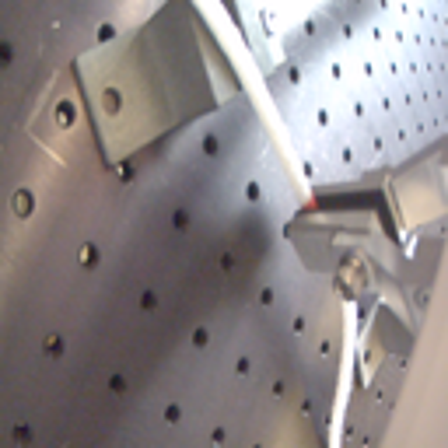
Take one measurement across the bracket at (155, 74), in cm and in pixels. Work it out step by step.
Actual size ≈ 3.6 cm
Edge pixels: (90, 113), (199, 50)
Size in the image = √((199 − 90)² + (113 − 50)²) = 126 px
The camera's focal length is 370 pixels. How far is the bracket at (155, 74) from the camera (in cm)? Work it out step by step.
Distance = focal length × actual size ÷ size in the image = 370 × 3.6 ÷ 126 = 10.6 cm
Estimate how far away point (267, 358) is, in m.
0.155
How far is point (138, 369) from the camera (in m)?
0.119
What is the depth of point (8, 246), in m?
0.093
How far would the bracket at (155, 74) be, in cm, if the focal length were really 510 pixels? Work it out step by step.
Distance = focal length × actual size ÷ size in the image = 510 × 3.6 ÷ 126 = 14.6 cm
